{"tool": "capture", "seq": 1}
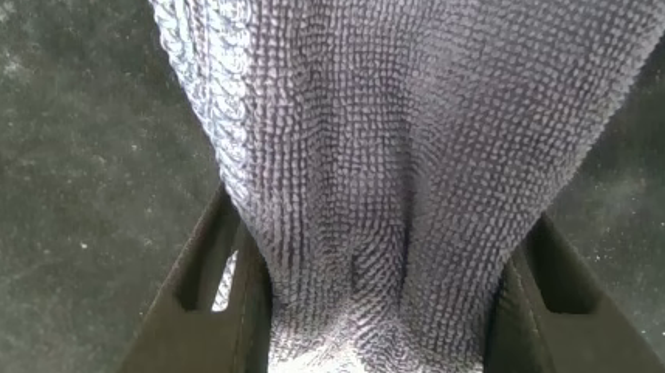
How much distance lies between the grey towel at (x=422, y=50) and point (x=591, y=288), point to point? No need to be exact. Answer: Approx. 5 centimetres.
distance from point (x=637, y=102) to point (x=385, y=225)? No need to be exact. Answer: Approx. 6 centimetres.
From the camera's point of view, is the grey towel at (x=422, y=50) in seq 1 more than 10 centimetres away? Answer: No.
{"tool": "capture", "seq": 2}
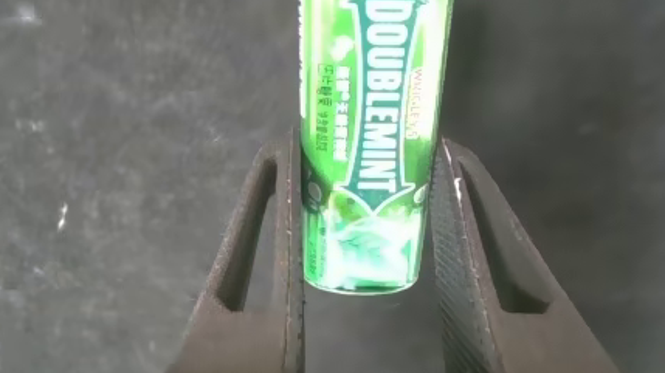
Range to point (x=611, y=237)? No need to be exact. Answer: Approx. 19 centimetres.
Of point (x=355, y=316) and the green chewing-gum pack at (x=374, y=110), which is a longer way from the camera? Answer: Point (x=355, y=316).
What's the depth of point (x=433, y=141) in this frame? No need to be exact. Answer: Approx. 12 centimetres.
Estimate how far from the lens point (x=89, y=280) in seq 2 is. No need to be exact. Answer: Approx. 19 centimetres.
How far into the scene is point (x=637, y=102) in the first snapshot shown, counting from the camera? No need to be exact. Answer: Approx. 10 centimetres.
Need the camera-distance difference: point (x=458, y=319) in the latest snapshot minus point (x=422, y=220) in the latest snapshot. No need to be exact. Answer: Approx. -3 centimetres.
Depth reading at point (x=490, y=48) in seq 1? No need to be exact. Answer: Approx. 8 centimetres.
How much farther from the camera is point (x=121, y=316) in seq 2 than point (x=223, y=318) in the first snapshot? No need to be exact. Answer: 12 centimetres.
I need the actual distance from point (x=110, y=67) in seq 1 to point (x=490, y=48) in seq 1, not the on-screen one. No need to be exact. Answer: Approx. 7 centimetres.
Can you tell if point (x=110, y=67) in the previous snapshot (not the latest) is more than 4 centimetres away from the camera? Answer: Yes.
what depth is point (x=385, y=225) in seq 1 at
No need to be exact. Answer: Approx. 10 centimetres.
